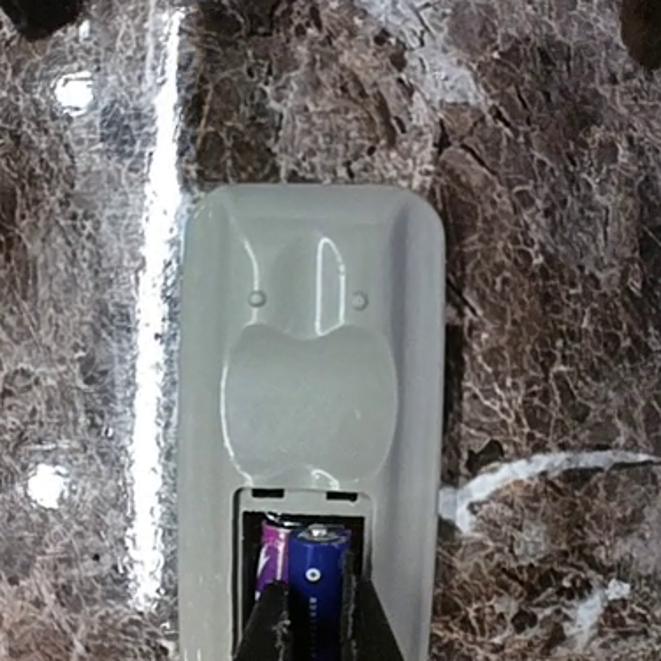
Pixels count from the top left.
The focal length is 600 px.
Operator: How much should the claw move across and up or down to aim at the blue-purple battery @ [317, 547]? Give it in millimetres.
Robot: 0 millimeters right / 13 millimeters up
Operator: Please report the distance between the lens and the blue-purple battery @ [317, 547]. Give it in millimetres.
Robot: 89 millimeters
